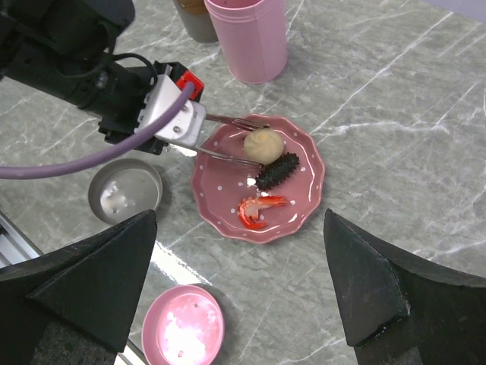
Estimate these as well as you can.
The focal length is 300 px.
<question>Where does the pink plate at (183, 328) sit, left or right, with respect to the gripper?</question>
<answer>left</answer>
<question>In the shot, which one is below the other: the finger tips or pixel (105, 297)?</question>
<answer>pixel (105, 297)</answer>
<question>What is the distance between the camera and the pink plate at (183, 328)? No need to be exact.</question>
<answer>408 mm</answer>
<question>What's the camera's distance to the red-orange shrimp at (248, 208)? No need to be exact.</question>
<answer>428 mm</answer>
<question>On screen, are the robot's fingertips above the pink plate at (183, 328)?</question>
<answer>yes</answer>
